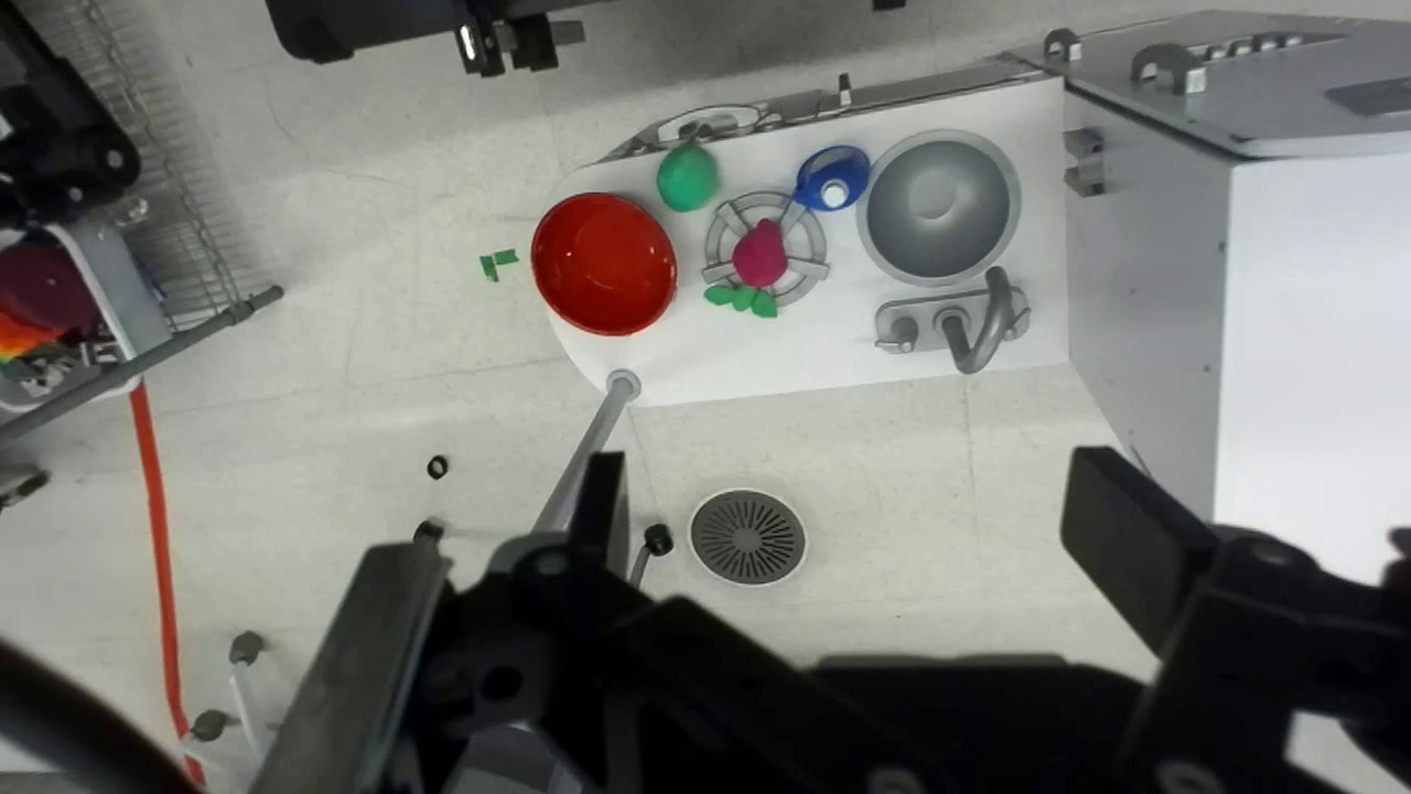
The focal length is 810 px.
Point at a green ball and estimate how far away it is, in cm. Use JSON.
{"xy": [688, 174], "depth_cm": 81.7}
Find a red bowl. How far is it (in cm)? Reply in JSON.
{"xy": [600, 257], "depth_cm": 90.7}
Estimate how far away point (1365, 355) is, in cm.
43.2
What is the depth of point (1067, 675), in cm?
9.7
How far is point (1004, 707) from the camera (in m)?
0.09
